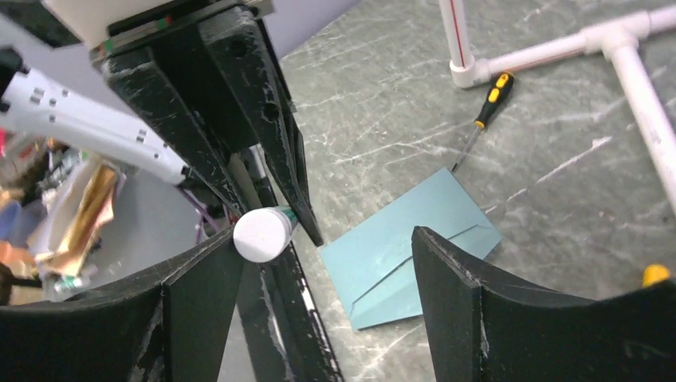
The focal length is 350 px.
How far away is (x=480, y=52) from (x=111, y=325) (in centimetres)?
58.8

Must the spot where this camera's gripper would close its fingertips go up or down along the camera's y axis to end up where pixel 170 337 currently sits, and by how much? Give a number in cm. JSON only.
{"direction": "down", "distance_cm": 1.7}

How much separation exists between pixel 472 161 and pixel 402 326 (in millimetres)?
237

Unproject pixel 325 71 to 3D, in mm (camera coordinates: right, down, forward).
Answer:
(-35, -225, 657)

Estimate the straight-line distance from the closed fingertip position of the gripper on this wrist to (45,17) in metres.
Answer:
0.217

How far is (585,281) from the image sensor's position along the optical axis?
1.213 ft

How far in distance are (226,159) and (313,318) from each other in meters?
0.354

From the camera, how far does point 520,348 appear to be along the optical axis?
0.059 meters

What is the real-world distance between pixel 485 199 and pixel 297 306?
0.296 m

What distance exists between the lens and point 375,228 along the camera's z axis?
49.0 centimetres

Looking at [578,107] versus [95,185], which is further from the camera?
[95,185]

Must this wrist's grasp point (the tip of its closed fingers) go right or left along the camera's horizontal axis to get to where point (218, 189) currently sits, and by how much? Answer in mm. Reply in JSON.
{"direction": "left", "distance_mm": 59}

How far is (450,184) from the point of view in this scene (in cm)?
47.1

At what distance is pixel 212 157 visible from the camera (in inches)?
6.59

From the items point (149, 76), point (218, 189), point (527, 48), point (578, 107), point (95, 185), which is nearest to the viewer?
point (149, 76)

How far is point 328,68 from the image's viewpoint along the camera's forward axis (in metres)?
0.659

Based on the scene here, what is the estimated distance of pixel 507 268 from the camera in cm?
40.5

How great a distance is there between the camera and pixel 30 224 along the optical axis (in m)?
2.001

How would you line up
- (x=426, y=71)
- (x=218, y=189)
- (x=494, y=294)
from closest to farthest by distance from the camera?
(x=494, y=294)
(x=218, y=189)
(x=426, y=71)

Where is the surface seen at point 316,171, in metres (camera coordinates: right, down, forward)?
(-0.045, -0.030, 0.574)

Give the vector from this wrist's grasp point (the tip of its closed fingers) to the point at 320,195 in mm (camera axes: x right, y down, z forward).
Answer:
(-33, -9, 405)

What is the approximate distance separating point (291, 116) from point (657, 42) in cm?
50.7

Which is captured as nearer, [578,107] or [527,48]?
[578,107]

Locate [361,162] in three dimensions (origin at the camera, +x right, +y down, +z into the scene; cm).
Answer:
(2.7, -4.2, 54.5)

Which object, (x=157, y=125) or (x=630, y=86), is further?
(x=630, y=86)

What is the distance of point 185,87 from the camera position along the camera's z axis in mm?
155

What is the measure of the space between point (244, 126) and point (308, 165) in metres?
0.405
